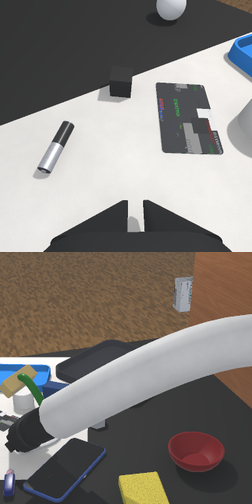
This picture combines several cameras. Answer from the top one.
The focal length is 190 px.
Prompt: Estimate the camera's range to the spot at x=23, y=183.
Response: 0.144m

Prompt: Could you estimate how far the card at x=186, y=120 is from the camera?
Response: 0.184m

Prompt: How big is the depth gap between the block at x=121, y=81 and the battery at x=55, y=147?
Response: 0.030m

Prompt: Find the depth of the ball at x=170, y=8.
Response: 0.267m

